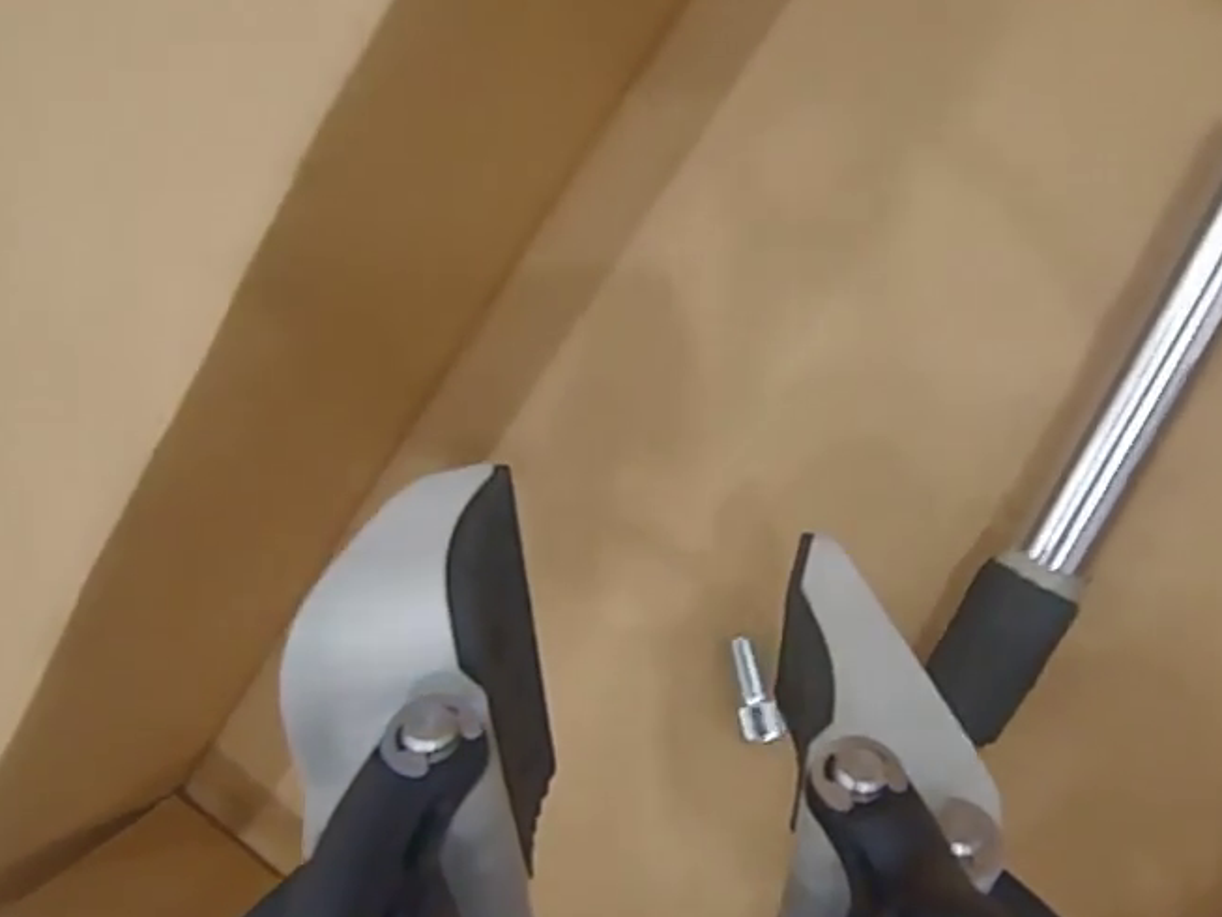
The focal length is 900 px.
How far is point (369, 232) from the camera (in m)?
0.15
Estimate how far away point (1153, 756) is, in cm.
18.1
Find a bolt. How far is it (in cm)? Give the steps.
Pixel: (749, 695)
Edges: (740, 637), (766, 744)
Size in the image = sqrt((766 - 740)^2 + (744 - 637)^2) = 110 px
Physical size ≈ 2.4 cm
Distance = focal length * physical size / size in the image = 900 * 2.4 / 110 = 19.6 cm
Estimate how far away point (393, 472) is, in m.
0.20
